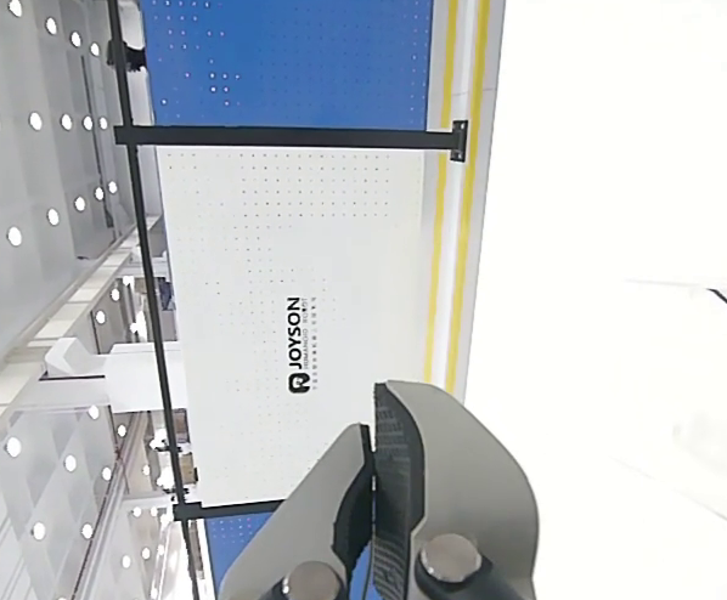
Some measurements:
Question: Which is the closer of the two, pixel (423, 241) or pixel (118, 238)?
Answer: Pixel (423, 241)

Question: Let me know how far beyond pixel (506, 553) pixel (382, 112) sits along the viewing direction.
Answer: 1.93 m

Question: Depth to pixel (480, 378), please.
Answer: 0.60 m

